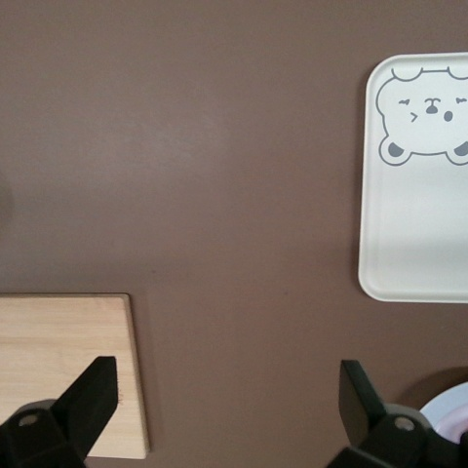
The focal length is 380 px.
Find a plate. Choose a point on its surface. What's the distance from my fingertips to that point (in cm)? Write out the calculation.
Where the fingertips would meet: pixel (228, 381), depth: about 16.4 cm
Plate: pixel (460, 223), depth: about 41.9 cm
Forward = object depth - fingertip depth = 41.9 - 16.4 = 25.5 cm
Right of the fingertips: about 24.2 cm
Down from the fingertips: about -7.8 cm
Total distance = sqrt(forward^2 + right^2 + down^2) = sqrt(25.5^2 + 24.2^2 + (-7.8)^2) = 36.0 cm
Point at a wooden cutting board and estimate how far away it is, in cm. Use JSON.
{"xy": [22, 346], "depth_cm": 50.7}
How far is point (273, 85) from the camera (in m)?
0.414
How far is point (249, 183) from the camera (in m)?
0.440
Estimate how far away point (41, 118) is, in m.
0.451
